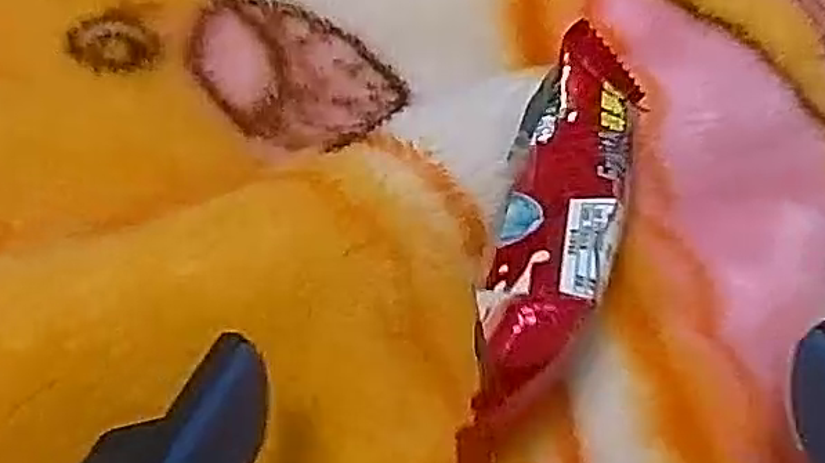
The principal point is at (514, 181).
(1) pos of the red snack wrapper relative to cam, x right, y down, z forward, in cm
Solution: (0.9, 1.5, 16.4)
